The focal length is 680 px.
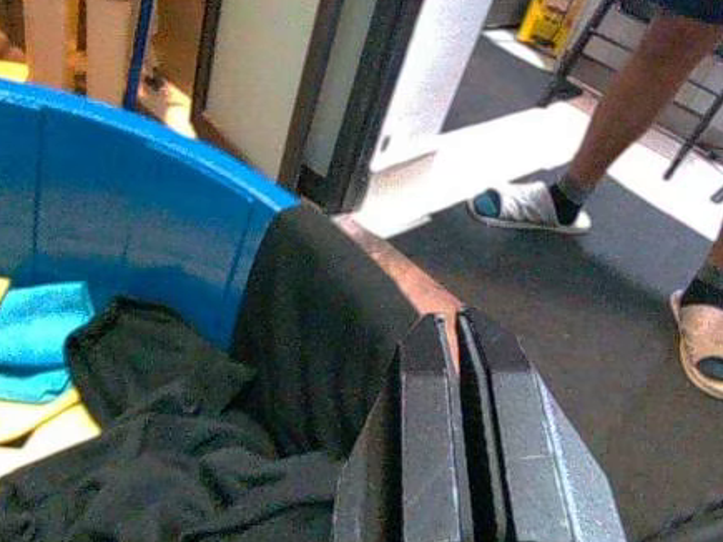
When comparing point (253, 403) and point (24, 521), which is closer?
point (24, 521)

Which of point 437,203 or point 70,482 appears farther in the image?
point 437,203

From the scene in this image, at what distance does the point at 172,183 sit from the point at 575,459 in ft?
0.75

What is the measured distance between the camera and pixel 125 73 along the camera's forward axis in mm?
1229

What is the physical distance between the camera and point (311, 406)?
0.23 meters

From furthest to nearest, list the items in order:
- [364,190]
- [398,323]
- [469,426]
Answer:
[364,190], [398,323], [469,426]

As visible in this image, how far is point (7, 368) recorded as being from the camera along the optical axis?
11.45 inches

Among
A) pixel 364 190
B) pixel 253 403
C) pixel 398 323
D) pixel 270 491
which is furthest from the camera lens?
pixel 364 190

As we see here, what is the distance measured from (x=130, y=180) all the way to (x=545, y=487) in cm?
24.2

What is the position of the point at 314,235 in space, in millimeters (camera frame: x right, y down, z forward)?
(-17, -13, 249)

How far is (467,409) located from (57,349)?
0.25 metres

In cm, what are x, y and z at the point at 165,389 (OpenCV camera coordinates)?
(-7.2, 4.3, 25.1)

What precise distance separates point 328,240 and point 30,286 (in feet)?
0.48

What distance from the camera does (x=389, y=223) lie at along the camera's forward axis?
1229 millimetres

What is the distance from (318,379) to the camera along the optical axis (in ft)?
0.76

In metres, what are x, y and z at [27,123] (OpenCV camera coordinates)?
(-0.133, -0.058, 0.270)

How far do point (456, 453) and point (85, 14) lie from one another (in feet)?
4.26

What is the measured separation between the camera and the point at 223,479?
20.2cm

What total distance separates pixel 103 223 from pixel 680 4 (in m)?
1.02

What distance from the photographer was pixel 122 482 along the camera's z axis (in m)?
0.20

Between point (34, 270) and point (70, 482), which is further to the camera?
point (34, 270)

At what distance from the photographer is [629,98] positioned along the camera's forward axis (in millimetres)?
1156

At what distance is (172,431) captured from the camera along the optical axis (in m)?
0.24
